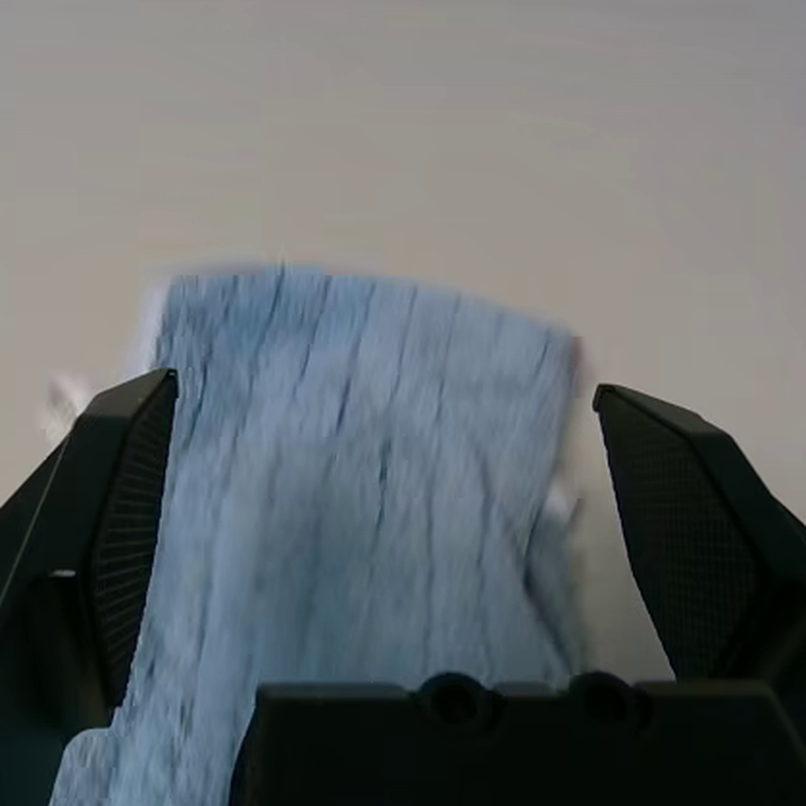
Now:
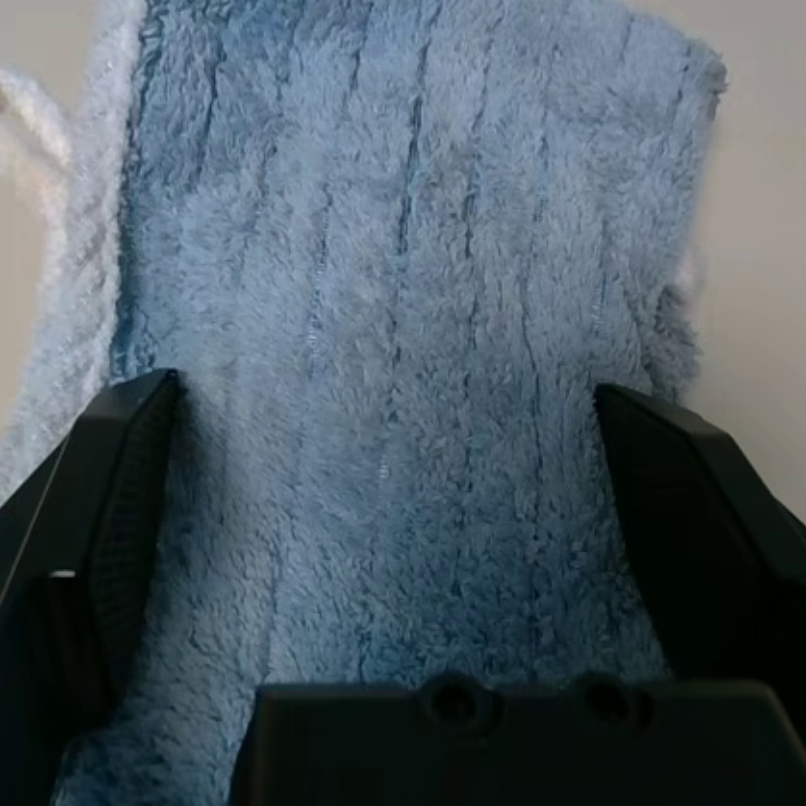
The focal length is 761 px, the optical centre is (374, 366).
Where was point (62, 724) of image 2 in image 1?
on the gripper
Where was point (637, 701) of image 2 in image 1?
on the gripper
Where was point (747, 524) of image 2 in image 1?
on the gripper
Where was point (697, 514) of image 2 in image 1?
on the gripper
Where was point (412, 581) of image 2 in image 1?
hidden
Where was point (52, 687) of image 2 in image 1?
on the gripper
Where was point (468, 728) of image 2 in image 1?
on the gripper
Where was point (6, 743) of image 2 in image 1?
on the gripper
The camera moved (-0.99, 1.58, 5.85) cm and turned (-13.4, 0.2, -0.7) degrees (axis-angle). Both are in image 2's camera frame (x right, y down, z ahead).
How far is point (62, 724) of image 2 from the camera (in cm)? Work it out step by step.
In image 1: it moves with the camera, so can't triangulate
Depth ≈ 8.5 cm
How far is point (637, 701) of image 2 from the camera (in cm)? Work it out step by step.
In image 1: it moves with the camera, so can't triangulate
Depth ≈ 6.4 cm
